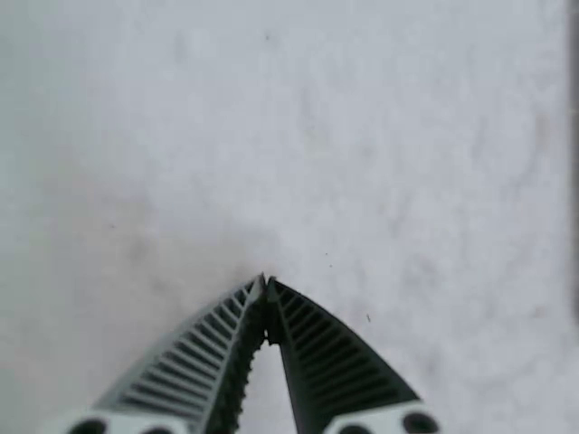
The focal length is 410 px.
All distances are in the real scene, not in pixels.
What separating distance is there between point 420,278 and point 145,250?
91 mm

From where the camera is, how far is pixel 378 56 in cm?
13.2

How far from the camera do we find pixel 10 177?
13.7 centimetres

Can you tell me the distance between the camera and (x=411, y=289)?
133 mm

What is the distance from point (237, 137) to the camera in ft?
0.439

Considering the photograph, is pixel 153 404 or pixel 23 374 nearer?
pixel 153 404

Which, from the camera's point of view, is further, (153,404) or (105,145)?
(105,145)

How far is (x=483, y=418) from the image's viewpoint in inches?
5.25

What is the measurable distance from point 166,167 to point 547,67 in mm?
127

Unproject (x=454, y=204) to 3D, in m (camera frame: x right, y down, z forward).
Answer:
(0.053, -0.004, 0.132)

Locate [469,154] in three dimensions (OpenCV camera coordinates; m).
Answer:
(0.058, -0.020, 0.132)

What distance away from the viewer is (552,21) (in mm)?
130

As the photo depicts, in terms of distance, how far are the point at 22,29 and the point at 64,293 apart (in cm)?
8.9

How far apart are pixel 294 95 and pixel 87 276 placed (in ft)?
0.299

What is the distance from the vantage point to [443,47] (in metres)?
0.131

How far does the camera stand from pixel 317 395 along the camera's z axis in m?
0.088

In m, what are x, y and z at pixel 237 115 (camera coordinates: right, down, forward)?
(-0.017, -0.033, 0.134)

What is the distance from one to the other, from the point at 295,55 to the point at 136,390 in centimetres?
10.6

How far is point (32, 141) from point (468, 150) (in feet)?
0.469

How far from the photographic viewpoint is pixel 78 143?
13.6 centimetres

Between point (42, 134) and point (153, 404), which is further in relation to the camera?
point (42, 134)
